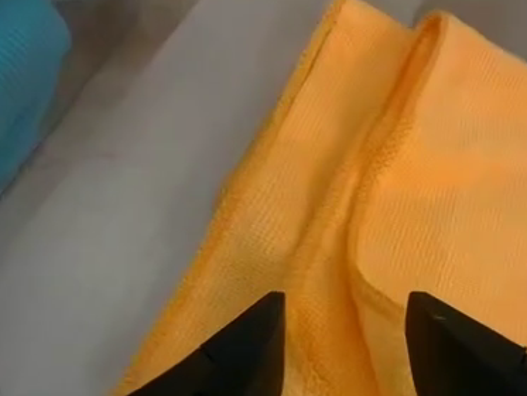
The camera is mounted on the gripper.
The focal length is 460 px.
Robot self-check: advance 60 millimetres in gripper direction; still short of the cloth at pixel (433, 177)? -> yes
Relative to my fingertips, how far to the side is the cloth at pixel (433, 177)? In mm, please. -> right 40 millimetres
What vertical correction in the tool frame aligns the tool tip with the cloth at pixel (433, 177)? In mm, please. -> up 17 millimetres
